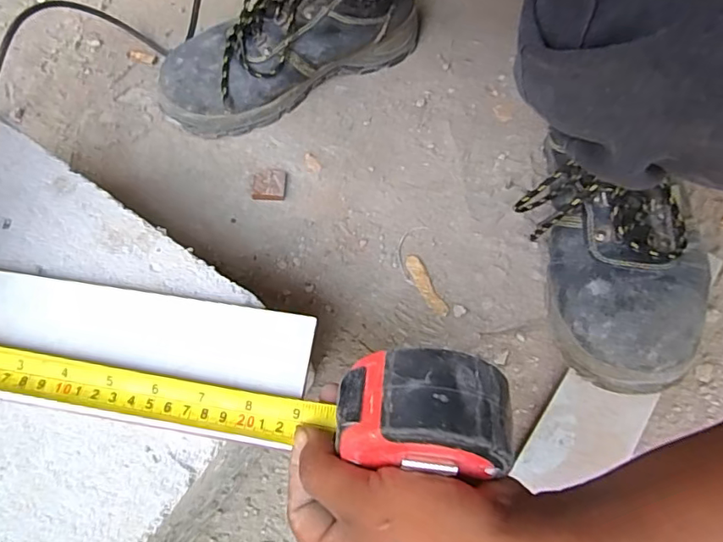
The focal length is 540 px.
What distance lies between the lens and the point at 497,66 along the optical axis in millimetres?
574

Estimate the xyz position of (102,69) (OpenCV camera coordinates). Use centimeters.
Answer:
(-27.3, -21.2, 55.2)

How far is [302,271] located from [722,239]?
1.207 feet

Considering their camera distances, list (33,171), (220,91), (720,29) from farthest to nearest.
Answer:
(220,91) → (33,171) → (720,29)

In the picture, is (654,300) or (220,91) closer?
(654,300)

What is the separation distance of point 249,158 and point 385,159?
5.07 inches

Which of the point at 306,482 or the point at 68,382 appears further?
the point at 68,382

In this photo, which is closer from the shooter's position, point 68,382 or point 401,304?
point 68,382

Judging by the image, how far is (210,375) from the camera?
282 mm

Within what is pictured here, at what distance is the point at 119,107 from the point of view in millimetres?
526

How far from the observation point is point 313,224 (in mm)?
470

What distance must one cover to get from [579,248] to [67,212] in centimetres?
35.8

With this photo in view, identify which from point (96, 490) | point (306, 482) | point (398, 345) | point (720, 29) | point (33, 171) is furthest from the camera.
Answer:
point (398, 345)

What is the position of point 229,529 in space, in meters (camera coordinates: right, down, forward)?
(-0.089, 0.174, 0.353)

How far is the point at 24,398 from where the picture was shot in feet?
0.93

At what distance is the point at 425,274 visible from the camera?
1.480ft

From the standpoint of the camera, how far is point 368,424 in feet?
0.70

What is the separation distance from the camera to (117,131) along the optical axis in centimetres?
51.1

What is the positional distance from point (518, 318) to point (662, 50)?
0.33 metres

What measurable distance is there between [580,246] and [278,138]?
0.940ft

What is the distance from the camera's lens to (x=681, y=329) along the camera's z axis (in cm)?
36.4

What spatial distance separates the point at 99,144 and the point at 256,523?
14.70 inches

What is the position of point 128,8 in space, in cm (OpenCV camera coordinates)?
(-26.6, -29.8, 59.9)
